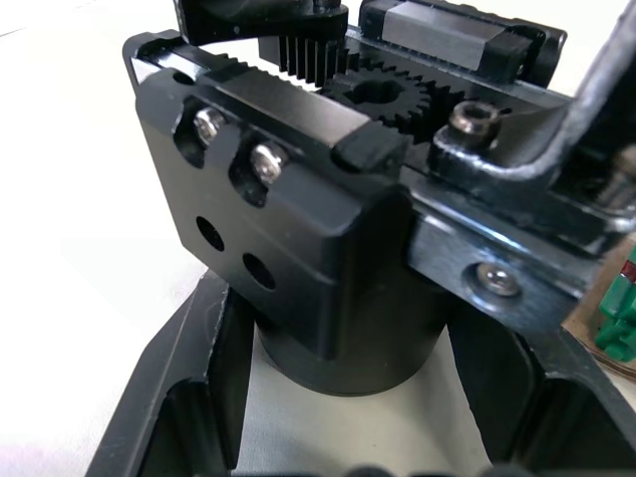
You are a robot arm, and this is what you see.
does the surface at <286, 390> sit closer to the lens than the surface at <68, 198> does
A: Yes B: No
A
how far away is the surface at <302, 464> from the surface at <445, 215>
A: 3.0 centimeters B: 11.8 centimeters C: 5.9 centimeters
C
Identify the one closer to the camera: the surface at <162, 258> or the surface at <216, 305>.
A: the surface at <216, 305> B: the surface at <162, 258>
A
